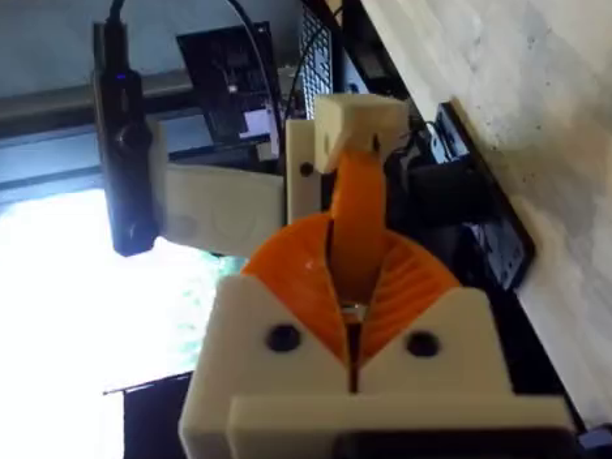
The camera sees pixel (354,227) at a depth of 0.2 m.
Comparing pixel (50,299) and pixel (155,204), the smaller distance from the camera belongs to pixel (155,204).
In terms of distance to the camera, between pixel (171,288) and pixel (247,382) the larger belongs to pixel (171,288).
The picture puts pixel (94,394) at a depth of 3.1 m.
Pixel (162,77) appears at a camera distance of 3.5 m.
